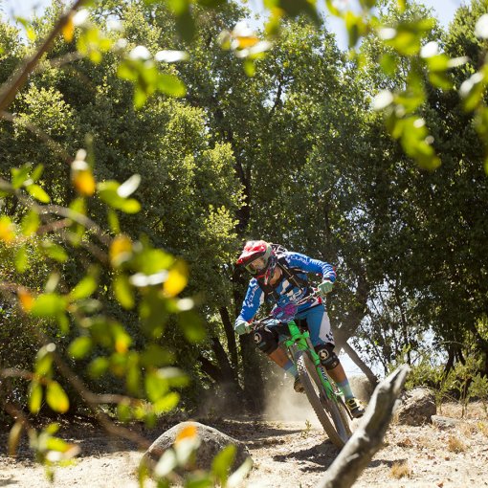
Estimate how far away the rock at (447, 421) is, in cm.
1918.3
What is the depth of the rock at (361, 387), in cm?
2597.4
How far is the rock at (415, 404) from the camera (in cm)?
1951.0
